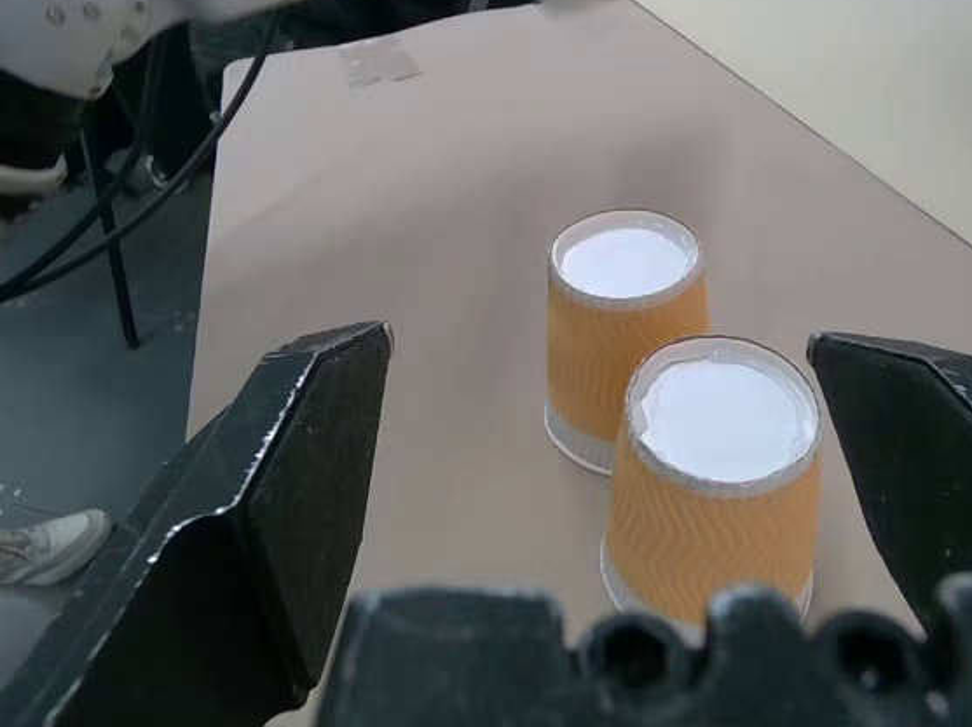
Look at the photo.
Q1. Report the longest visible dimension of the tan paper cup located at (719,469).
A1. about 80 millimetres

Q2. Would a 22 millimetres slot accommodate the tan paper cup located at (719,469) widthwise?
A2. no

